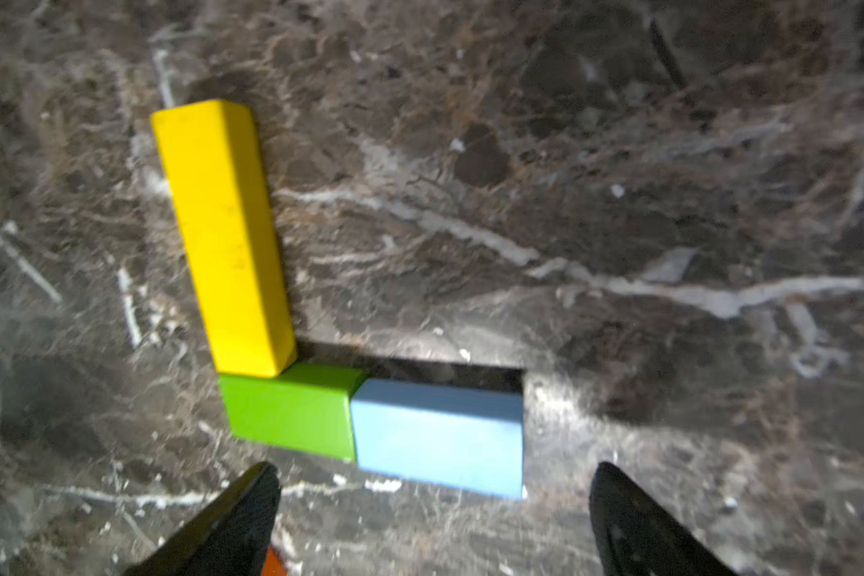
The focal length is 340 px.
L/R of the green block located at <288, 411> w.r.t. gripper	left
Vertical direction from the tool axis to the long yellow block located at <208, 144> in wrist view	up
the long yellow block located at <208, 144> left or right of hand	left
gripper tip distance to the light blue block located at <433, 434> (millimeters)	17
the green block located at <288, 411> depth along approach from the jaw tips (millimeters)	32
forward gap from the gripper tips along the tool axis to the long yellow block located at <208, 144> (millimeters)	51
